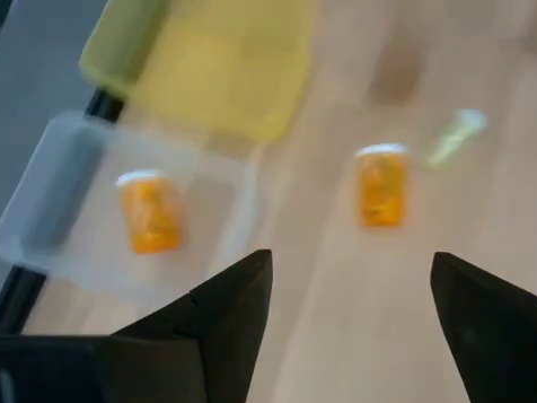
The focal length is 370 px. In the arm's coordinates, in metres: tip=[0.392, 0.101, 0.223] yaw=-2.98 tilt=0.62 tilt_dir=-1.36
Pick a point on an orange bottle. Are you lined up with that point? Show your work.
Orange bottle: at (150, 201)
Going straight down, the gripper lands at: (340, 297)
Gap right in the image ≈ -0.164 m
Gap up in the image ≈ 0.078 m
Image right, in the arm's axes = (cos(yaw), sin(yaw)) = (cos(-2.98), sin(-2.98)) = (-0.987, -0.161)
Image up, in the arm's axes = (-sin(yaw), cos(yaw)) = (0.161, -0.987)
Move = gap right · image right + gap up · image up = -0.164 · (-0.987, -0.161) + 0.078 · (0.161, -0.987) = (0.174, -0.051) m
Target = tip + move = (0.392, 0.101) + (0.174, -0.051) = (0.566, 0.050) m
Length of the move = √(0.174² + (-0.051)²) = 0.181 m
Lined up (within 0.02 m)? 0.181 ≥ 0.02, so no
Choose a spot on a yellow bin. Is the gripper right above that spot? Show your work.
Yellow bin: at (205, 60)
Going straight down, the gripper lands at: (340, 297)
Gap right in the image ≈ -0.137 m
Gap up in the image ≈ 0.239 m
Image right, in the arm's axes = (cos(yaw), sin(yaw)) = (cos(-2.98), sin(-2.98)) = (-0.987, -0.161)
Image up, in the arm's axes = (-sin(yaw), cos(yaw)) = (0.161, -0.987)
Move = gap right · image right + gap up · image up = -0.137 · (-0.987, -0.161) + 0.239 · (0.161, -0.987) = (0.174, -0.214) m
Target = tip + move = (0.392, 0.101) + (0.174, -0.214) = (0.566, -0.113) m
Length of the move = √(0.174² + (-0.214)²) = 0.276 m
Lined up (within 0.02 m)? 0.276 ≥ 0.02, so no
